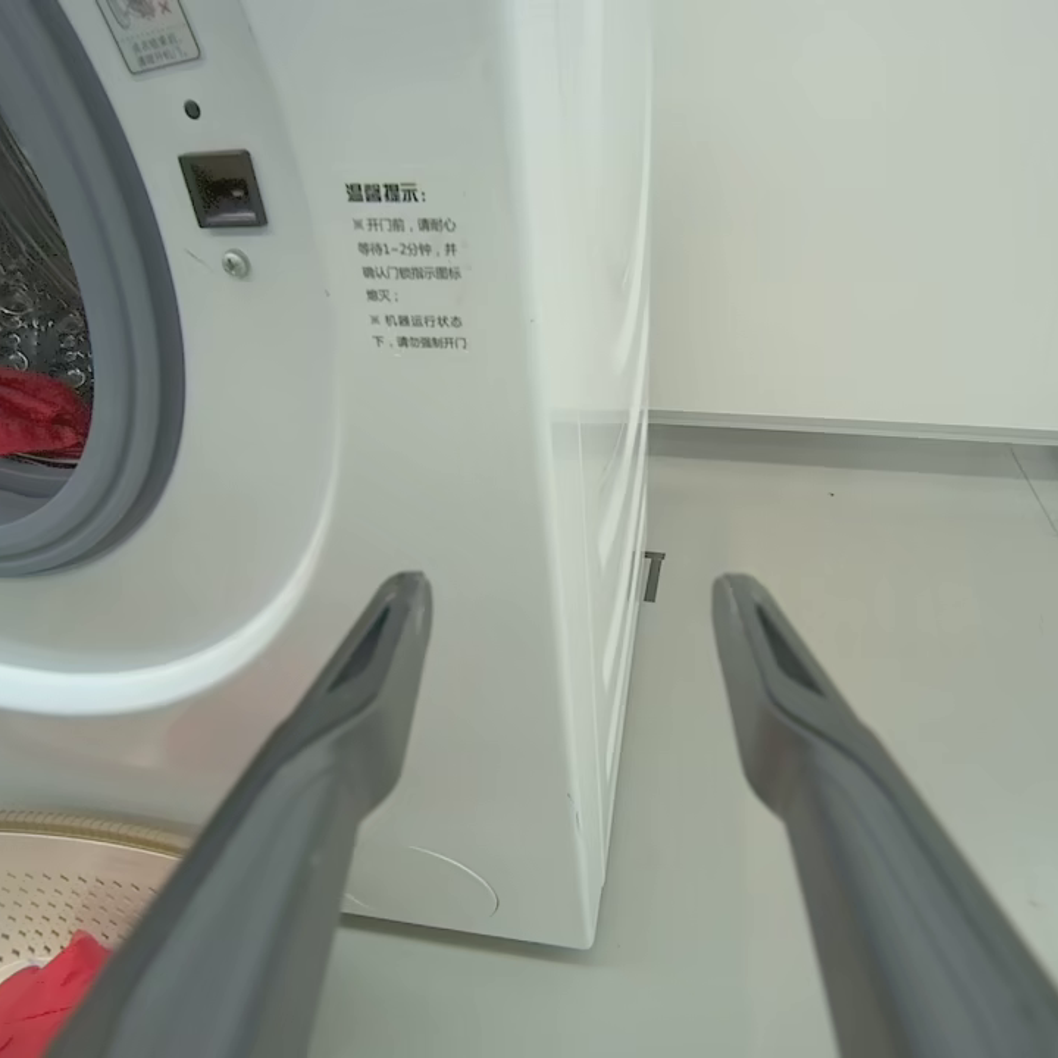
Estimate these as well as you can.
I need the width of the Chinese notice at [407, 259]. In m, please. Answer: It measures about 0.030 meters.
